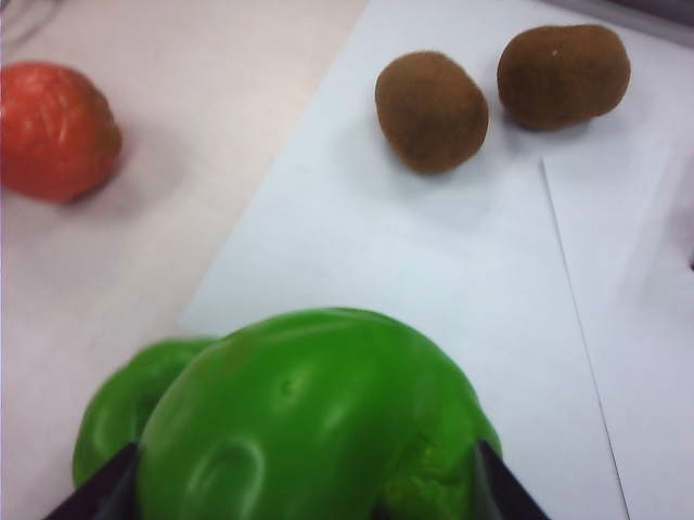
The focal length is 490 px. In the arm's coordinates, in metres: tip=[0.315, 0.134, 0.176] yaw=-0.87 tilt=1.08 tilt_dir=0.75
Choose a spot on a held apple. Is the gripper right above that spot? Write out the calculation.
Held apple: at (315, 421)
Going straight down, the gripper lands at: (307, 450)
Offset right in the picture ≈ 0.004 m
Offset up in the picture ≈ 0.002 m
Picture right, in the arm's axes = (cos(yaw), sin(yaw)) = (cos(-0.87), sin(-0.87)) = (0.645, -0.764)
Picture up, in the arm's axes = (-sin(yaw), cos(yaw)) = (0.764, 0.645)
Move = offset right × picture right + offset up × picture up = 0.004 × (0.645, -0.764) + 0.002 × (0.764, 0.645) = (0.004, -0.002) m
New position = tip + move = (0.315, 0.134) + (0.004, -0.002) = (0.319, 0.132) m
Length of the move = √(0.004² + (-0.002)²) = 0.004 m
Lined up (within 0.02 m)? 0.004 < 0.02, so yes
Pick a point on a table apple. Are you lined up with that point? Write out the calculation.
Table apple: at (119, 406)
Going straight down, the gripper lands at: (307, 450)
Offset right in the picture ≈ -0.082 m
Offset up in the picture ≈ 0.026 m
Picture right, in the arm's axes = (cos(yaw), sin(yaw)) = (cos(-0.87), sin(-0.87)) = (0.645, -0.764)
Picture up, in the arm's axes = (-sin(yaw), cos(yaw)) = (0.764, 0.645)
Move = offset right × picture right + offset up × picture up = -0.082 × (0.645, -0.764) + 0.026 × (0.764, 0.645) = (-0.033, 0.079) m
New position = tip + move = (0.315, 0.134) + (-0.033, 0.079) = (0.282, 0.213) m
Length of the move = √((-0.033)² + 0.079²) = 0.086 m
Lined up (within 0.02 m)? 0.086 ≥ 0.02, so no
